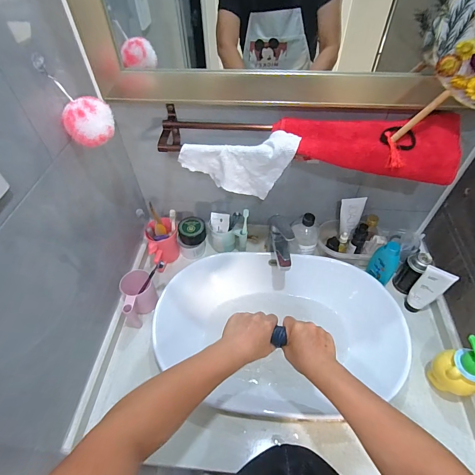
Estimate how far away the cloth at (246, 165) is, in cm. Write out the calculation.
Opposite edges: (178, 158), (300, 140)
Actual size ≈ 26.1 cm
Size in the image = sqrt((300 - 178)^2 + (158 - 140)^2) = 123 px
Focal length ≈ 300 px
Distance from the camera = focal length * actual size / size in the image = 300 * 26.1 / 123 = 63.7 cm
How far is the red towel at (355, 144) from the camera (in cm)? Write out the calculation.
Opposite edges: (273, 131), (460, 131)
Actual size ≈ 36.2 cm
Size in the image = 460 - 273 = 187 px
Distance from the camera = focal length * actual size / size in the image = 300 * 36.2 / 187 = 58.1 cm
